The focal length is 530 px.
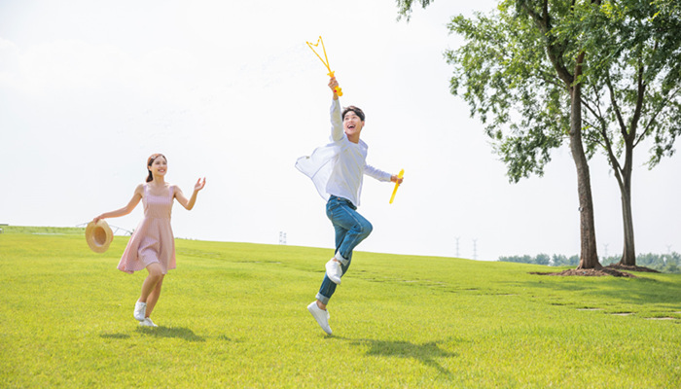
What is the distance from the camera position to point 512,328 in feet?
25.3

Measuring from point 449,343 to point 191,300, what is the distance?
6.90 meters

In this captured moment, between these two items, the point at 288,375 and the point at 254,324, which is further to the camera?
the point at 254,324

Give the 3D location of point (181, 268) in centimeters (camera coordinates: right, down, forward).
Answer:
(-531, 249, 1784)

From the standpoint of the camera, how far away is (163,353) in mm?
5824

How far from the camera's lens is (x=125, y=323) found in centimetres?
791

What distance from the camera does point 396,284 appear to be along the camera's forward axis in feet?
54.8

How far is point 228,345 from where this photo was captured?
20.5ft

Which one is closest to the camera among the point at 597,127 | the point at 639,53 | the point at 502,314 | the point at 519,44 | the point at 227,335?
the point at 227,335

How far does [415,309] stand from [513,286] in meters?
8.15

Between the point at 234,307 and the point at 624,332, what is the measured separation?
21.9ft

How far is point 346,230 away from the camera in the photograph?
6.94 m

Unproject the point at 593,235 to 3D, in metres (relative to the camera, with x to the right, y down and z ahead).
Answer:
(11.01, 1.80, 23.20)

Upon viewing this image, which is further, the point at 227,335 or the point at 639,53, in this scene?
the point at 639,53

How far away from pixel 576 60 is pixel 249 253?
19.0 meters

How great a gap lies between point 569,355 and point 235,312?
5809 millimetres

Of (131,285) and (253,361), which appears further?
(131,285)

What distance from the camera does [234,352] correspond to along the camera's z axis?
592 cm

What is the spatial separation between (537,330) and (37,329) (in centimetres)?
681

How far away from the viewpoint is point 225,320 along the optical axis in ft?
27.7

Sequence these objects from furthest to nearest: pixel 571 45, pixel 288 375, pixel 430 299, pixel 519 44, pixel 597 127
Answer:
pixel 597 127 > pixel 519 44 > pixel 571 45 > pixel 430 299 > pixel 288 375

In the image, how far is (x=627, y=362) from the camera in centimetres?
579

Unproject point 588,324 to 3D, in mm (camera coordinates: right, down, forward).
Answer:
(4069, 2134, 8781)
